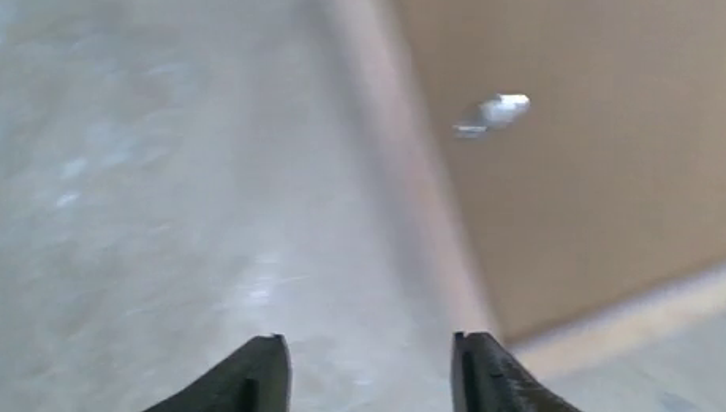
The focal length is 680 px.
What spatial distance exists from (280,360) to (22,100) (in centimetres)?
15.3

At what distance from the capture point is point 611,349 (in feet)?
0.882

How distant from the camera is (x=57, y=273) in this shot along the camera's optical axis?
0.821 ft

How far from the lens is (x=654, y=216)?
254 millimetres

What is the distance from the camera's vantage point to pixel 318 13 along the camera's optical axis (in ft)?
0.763

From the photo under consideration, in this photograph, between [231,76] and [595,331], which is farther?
[595,331]

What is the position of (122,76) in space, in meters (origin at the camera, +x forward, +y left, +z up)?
(0.235, 0.080, 0.043)

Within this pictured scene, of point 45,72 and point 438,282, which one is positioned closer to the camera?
point 45,72

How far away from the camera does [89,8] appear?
9.02 inches

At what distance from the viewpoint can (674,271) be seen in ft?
0.857

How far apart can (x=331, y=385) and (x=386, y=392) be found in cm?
2.2

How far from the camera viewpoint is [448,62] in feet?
0.780

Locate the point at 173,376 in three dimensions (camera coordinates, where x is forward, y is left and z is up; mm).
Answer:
(262, 72, -65)

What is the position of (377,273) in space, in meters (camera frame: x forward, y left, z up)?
(0.256, -0.006, -0.026)

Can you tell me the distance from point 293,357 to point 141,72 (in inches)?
4.59

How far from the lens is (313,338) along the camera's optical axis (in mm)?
261

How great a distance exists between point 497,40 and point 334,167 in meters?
0.072

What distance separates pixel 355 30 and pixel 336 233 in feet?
0.236

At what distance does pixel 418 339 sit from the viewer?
26.4 cm

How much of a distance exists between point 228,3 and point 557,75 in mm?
115

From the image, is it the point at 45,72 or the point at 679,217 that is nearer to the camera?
the point at 45,72
